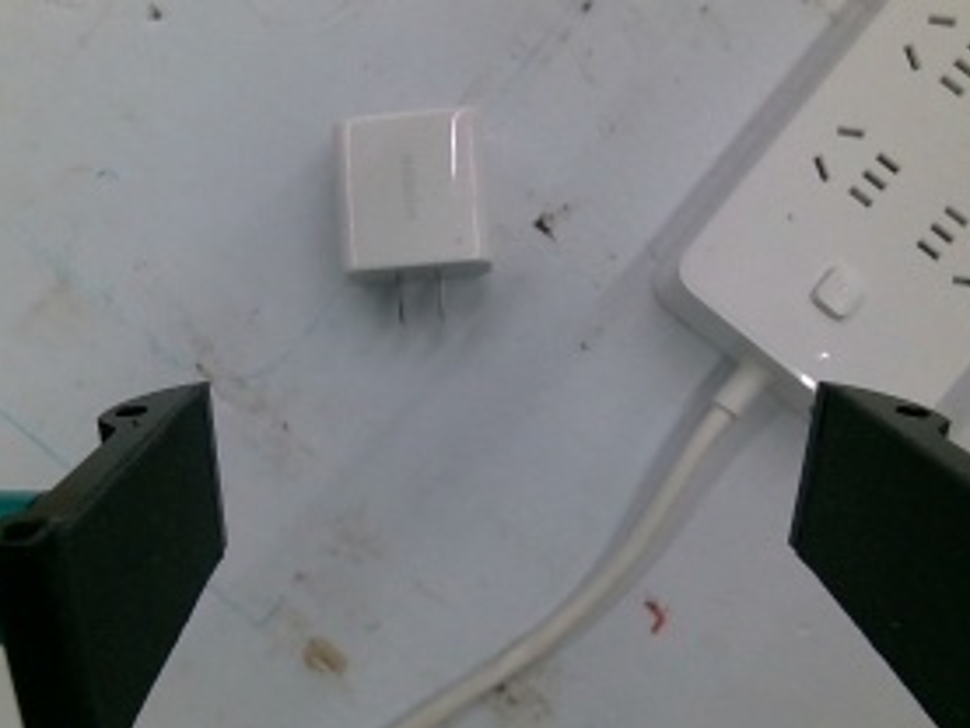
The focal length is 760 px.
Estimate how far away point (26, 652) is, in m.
0.07
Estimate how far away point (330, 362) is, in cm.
26.0
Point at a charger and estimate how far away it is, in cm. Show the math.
Location: (411, 194)
Opposite edges: (404, 115), (416, 268)
Apparent size = √((416 - 404)² + (268 - 115)²) = 153 px
Real size ≈ 4.7 cm
Depth = focal length · real size / apparent size = 760 · 4.7 / 153 = 23.3 cm
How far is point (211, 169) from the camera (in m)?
0.26
